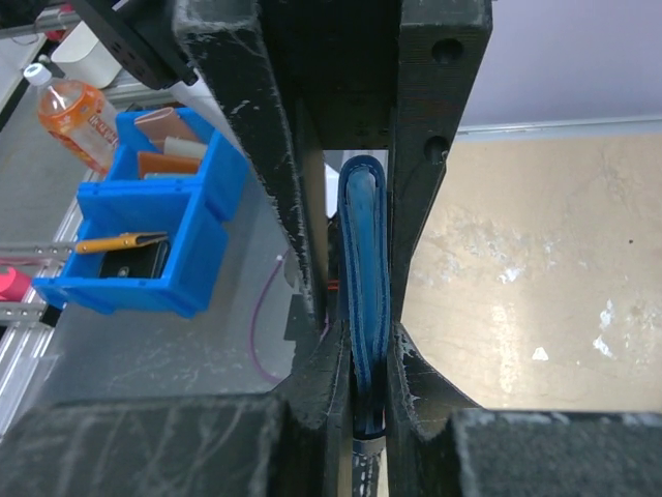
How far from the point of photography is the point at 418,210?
0.15 metres

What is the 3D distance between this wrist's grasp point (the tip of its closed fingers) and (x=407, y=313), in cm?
44.6

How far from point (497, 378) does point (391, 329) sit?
1.451ft

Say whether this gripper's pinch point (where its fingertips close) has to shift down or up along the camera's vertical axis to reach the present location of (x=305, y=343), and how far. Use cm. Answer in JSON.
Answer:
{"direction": "down", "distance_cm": 9.6}

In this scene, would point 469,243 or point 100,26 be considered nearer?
point 100,26

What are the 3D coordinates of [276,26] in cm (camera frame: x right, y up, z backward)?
(-1.4, 6.0, -12.3)

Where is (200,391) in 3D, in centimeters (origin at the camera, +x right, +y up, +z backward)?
(-16.9, -18.7, -60.1)

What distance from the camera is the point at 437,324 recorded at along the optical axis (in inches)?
22.11

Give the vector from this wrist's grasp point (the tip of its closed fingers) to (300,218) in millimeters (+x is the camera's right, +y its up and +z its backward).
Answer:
(-24, 38, -7)

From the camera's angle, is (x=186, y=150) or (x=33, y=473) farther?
(x=186, y=150)

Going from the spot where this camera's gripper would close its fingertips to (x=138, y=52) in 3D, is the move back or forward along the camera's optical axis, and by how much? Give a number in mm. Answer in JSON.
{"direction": "forward", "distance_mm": 228}

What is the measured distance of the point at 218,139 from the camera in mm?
669

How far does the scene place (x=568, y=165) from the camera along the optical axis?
0.62m

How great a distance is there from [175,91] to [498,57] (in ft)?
1.52

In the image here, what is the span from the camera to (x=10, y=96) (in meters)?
2.65

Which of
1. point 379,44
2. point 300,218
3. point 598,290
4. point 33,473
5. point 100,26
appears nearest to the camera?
point 33,473

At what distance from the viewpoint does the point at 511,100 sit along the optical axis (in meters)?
0.70

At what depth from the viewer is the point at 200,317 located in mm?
661

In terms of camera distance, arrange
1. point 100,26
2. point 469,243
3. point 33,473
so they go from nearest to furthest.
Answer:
point 33,473 → point 100,26 → point 469,243

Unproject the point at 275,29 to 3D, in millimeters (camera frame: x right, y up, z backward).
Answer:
(-15, 59, -124)

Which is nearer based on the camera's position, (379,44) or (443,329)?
(379,44)

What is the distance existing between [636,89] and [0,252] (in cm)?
106.4

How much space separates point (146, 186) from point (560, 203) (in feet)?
1.90

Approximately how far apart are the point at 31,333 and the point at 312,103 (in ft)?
2.48

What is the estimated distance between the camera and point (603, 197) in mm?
580

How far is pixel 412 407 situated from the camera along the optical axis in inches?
2.95

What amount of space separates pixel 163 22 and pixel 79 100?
1.497ft
